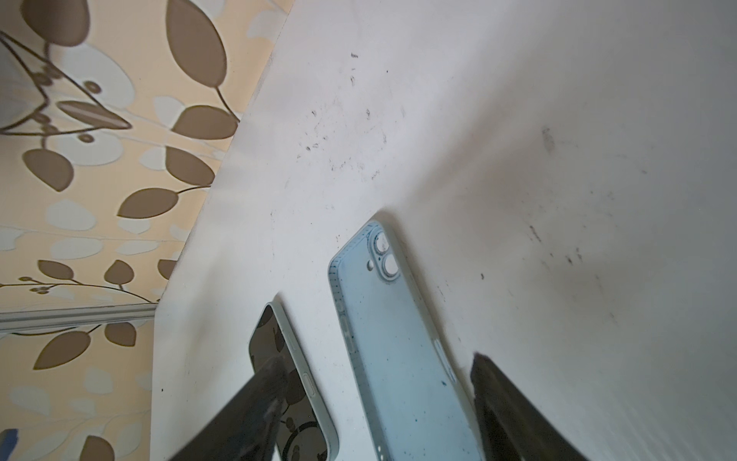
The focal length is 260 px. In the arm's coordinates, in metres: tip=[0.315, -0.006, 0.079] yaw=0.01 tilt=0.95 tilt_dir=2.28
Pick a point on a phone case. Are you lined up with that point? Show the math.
Phone case: pixel (418, 410)
Where the gripper would land if lowered vertically: (461, 342)
Gap right in the image: about -0.029 m
Gap up in the image: about -0.041 m
Image right, in the arm's axes = (cos(yaw), sin(yaw)) = (cos(0.01), sin(0.01)) = (1.000, 0.010)
Image up, in the arm's axes = (-sin(yaw), cos(yaw)) = (-0.010, 1.000)
Move = gap right * image right + gap up * image up = -0.029 * (1.000, 0.010) + (-0.041) * (-0.010, 1.000) = (-0.029, -0.041) m
New position = tip + move = (0.315, -0.006) + (-0.029, -0.041) = (0.286, -0.047) m
Distance to move = sqrt((-0.029)^2 + (-0.041)^2) = 0.050 m
Lined up (within 0.02 m)? 0.050 >= 0.02, so no
